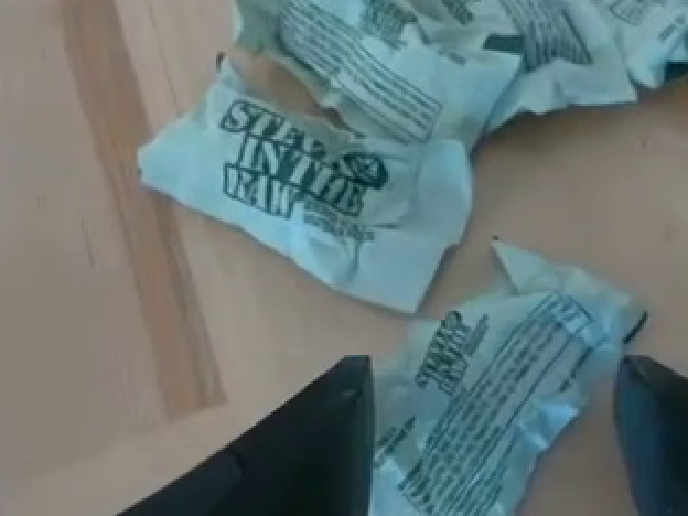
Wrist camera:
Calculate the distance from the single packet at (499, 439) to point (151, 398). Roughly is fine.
Estimated: 6 cm.
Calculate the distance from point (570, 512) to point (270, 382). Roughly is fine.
Estimated: 5 cm.
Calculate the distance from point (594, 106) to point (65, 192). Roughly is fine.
Estimated: 10 cm.
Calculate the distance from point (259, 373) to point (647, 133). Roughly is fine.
Estimated: 8 cm.
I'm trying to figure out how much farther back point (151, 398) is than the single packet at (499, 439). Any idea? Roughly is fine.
Point (151, 398) sits 2 cm further back.
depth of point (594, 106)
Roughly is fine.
Roughly 12 cm.
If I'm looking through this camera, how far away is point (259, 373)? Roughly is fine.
12 cm.
